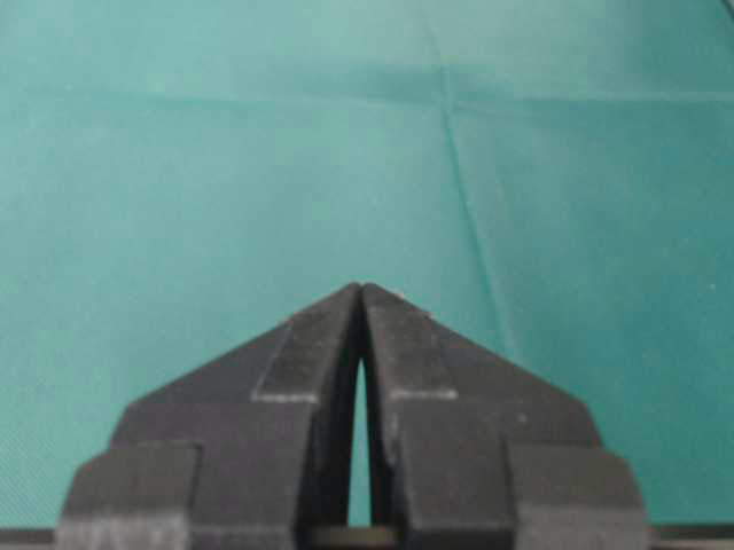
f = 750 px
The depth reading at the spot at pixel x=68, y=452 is 26.1 cm.
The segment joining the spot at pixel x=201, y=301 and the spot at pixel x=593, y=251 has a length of 18.2 cm.
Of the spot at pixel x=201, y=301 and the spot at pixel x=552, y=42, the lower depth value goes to the spot at pixel x=201, y=301.
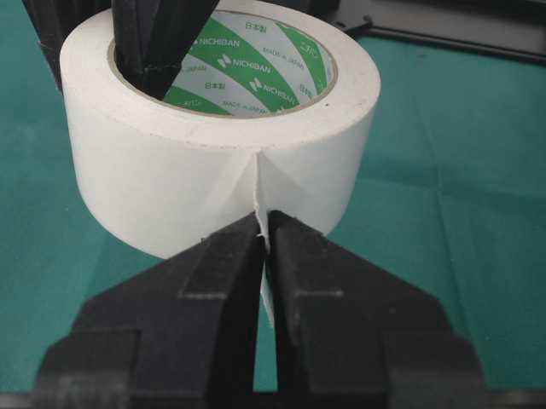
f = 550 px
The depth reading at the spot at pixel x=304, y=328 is 8.0 cm.
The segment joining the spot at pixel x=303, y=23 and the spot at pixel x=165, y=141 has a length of 9.5 cm.
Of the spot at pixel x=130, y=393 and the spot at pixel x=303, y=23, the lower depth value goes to the spot at pixel x=130, y=393.
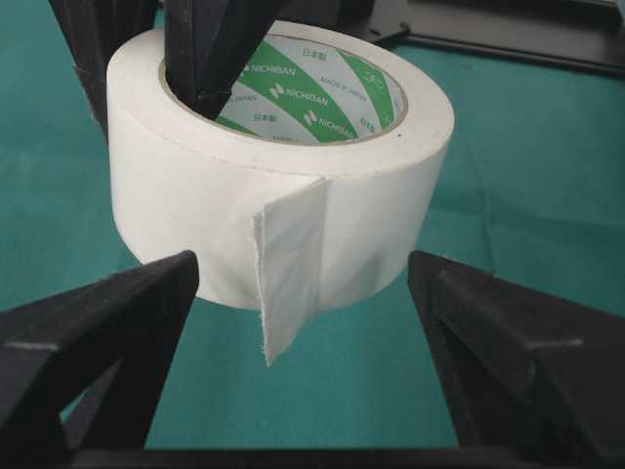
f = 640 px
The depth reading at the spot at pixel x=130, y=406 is 12.1 cm.
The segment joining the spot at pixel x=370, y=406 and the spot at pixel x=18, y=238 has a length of 23.6 cm.
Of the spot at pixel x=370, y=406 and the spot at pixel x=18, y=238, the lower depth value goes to the spot at pixel x=370, y=406.
